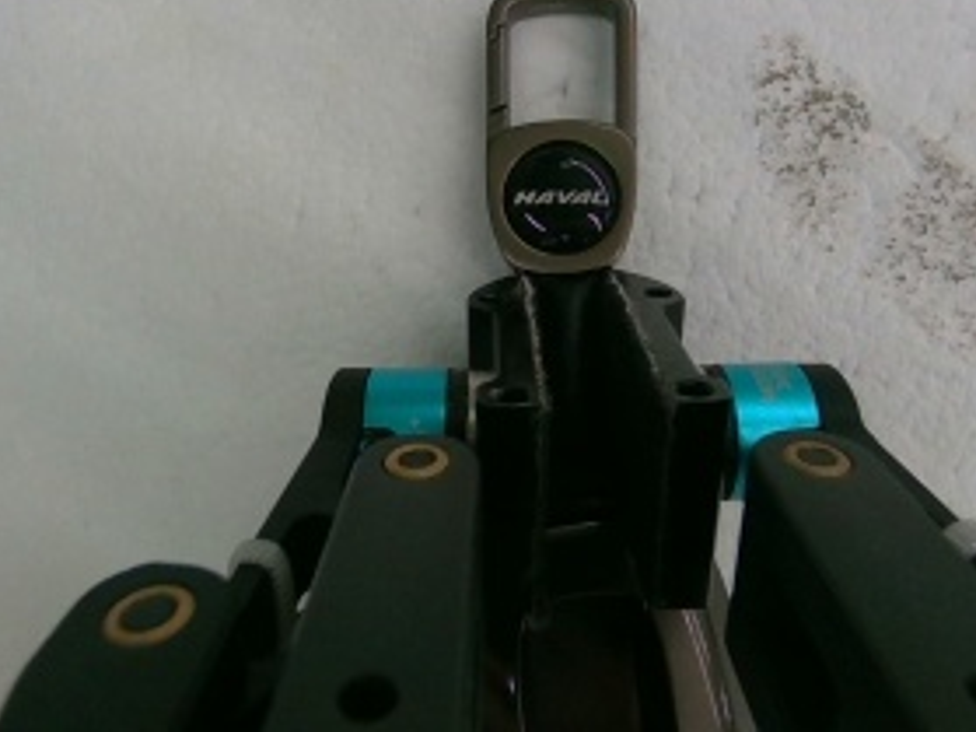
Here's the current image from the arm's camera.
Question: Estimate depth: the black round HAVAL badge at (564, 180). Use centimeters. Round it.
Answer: 9 centimeters

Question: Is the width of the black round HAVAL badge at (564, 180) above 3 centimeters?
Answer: No

